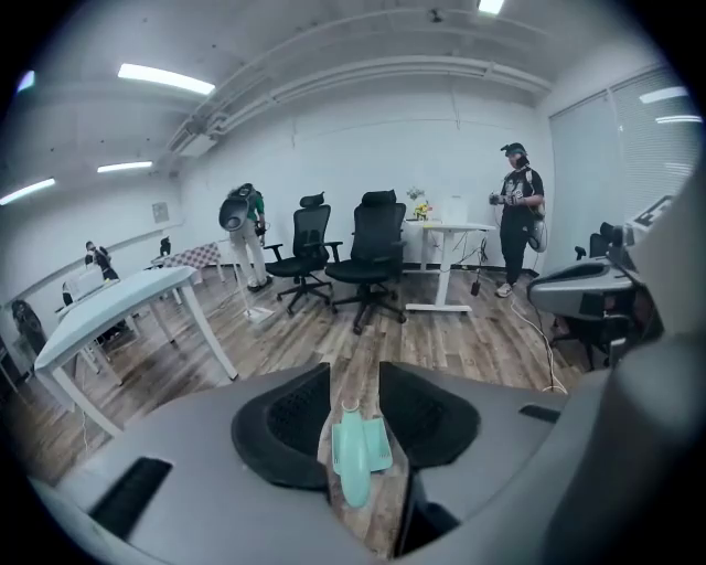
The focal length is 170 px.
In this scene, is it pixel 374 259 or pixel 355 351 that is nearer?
pixel 355 351

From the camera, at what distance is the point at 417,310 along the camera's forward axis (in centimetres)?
147.8

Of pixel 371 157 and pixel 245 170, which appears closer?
pixel 371 157

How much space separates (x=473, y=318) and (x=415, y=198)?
141.4 centimetres

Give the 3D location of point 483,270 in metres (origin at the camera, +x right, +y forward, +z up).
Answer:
(2.026, 2.211, 0.183)

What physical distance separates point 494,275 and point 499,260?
0.269m

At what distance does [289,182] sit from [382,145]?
161.4 cm

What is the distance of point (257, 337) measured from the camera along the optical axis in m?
1.281

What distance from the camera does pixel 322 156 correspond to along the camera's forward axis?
220.1 centimetres

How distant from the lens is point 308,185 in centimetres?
245.4

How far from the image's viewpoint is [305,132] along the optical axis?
209.4cm

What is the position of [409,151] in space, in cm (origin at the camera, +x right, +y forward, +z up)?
(77.1, 188.1, 180.5)

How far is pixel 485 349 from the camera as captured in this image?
0.944 meters

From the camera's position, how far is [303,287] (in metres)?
1.767

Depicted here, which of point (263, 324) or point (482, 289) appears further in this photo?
point (482, 289)

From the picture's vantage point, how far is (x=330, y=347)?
1.154 metres

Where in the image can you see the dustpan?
(354, 451)

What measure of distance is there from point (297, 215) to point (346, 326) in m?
1.431
